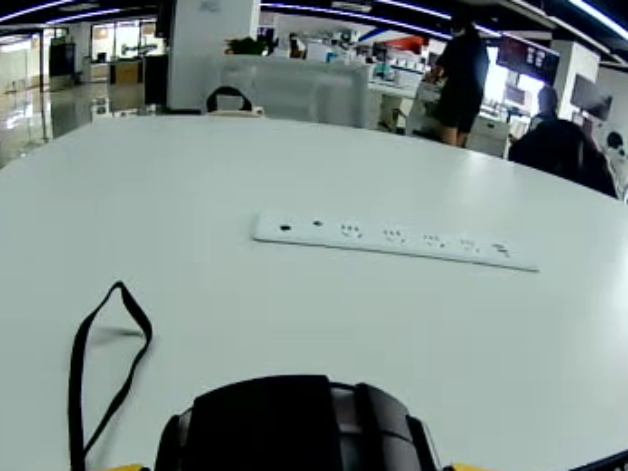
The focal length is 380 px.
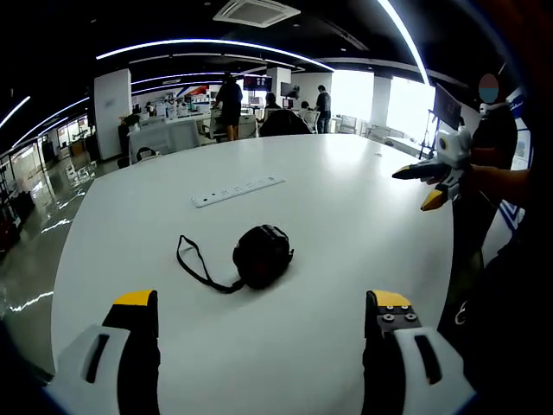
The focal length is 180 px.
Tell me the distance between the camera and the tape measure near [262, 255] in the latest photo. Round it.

The distance between the lens and the tape measure near [262, 255] in the latest photo is 24 centimeters.

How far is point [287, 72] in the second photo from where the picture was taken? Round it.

Point [287, 72] in the second photo appears at a camera distance of 524 centimeters.

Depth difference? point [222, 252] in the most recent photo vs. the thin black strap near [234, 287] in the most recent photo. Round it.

Relative to the camera, point [222, 252] in the most recent photo is deeper than the thin black strap near [234, 287] in the most recent photo by 6 centimeters.

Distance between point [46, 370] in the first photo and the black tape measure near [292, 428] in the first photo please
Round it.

The direct distance between point [46, 370] in the first photo and the black tape measure near [292, 428] in the first photo works out to 17 centimeters.

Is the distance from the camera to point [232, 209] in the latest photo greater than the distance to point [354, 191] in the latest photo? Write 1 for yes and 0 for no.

0

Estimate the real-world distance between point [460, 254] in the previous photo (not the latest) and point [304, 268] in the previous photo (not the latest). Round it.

The real-world distance between point [460, 254] in the previous photo (not the latest) and point [304, 268] in the previous photo (not the latest) is approximately 16 centimeters.

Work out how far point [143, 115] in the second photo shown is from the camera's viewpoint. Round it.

Seen from the camera, point [143, 115] in the second photo shown lies at a depth of 361 centimeters.

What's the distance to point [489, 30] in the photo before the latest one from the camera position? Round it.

From where the picture was taken, point [489, 30] in the photo before the latest one is about 540 centimeters away.

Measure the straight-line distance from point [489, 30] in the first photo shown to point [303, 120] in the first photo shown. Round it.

Point [489, 30] in the first photo shown and point [303, 120] in the first photo shown are 634 centimeters apart.

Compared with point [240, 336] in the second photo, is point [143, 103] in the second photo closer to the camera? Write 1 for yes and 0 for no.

0

